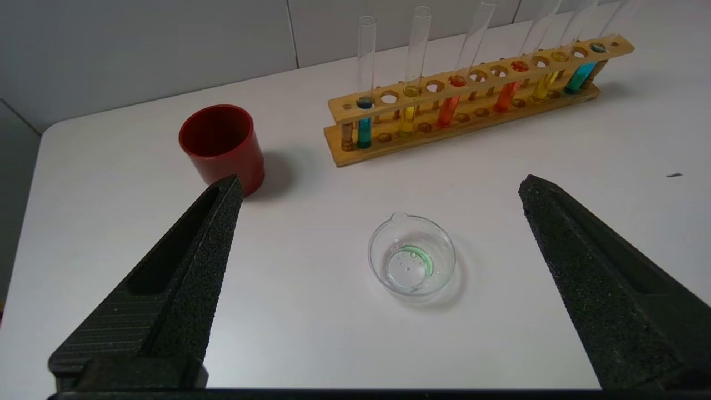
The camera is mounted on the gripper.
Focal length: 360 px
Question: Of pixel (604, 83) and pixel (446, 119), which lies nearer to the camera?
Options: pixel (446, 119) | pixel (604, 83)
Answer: pixel (446, 119)

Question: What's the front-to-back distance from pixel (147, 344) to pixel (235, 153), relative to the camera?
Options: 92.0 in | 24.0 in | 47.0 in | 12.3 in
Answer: 12.3 in

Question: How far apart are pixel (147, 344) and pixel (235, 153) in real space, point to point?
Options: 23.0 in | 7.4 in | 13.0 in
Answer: 13.0 in

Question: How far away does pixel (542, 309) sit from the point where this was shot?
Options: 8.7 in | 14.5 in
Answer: 14.5 in

